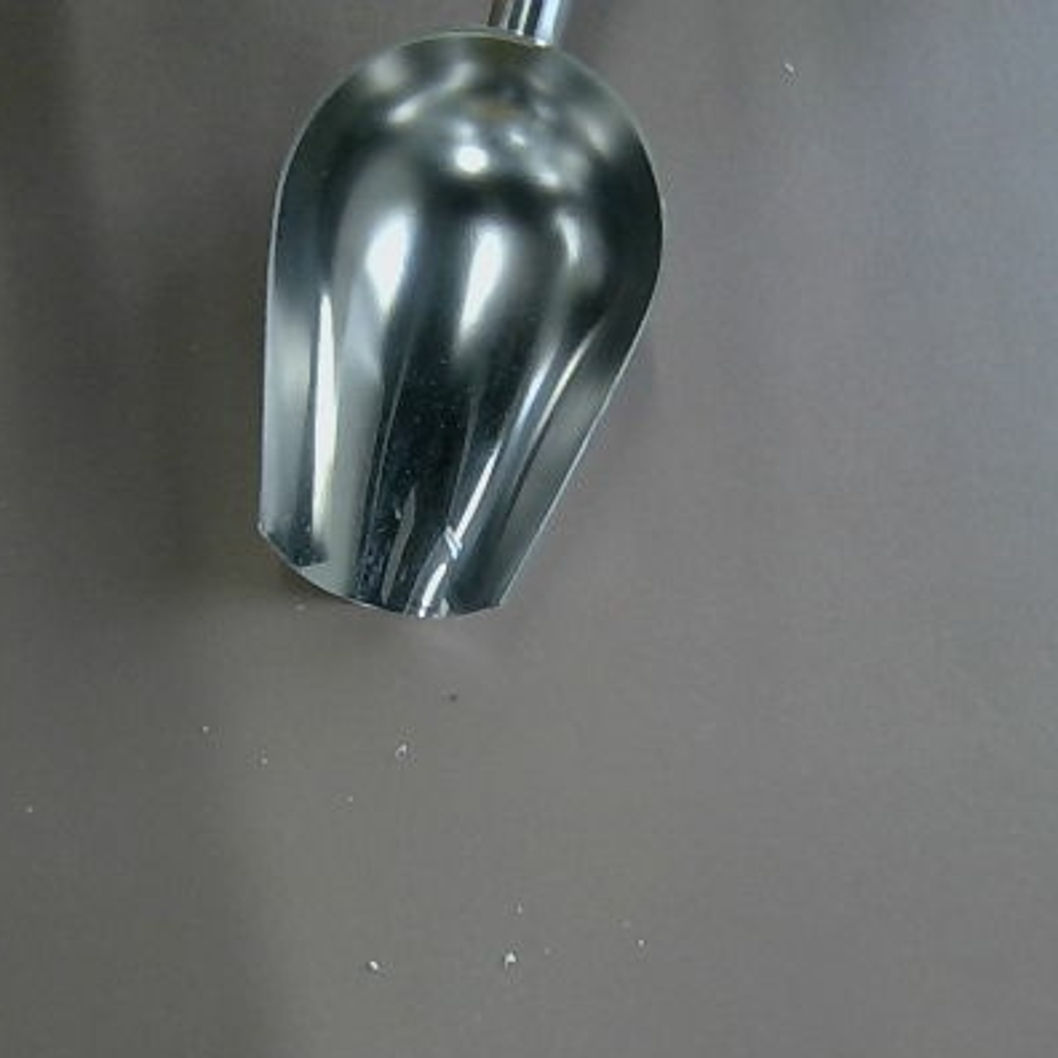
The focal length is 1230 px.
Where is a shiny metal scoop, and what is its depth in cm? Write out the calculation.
Position in the image: (466, 228)
Endpoints: (271, 284), (640, 325)
Apparent size = sqrt((640 - 271)**2 + (325 - 284)**2) = 371 px
True size ~ 9.4 cm
Distance from the camera = focal length * true size / apparent size = 1230 * 9.4 / 371 = 31.2 cm
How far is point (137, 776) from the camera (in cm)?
34.8
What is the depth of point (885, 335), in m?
0.348
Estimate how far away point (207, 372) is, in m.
0.342
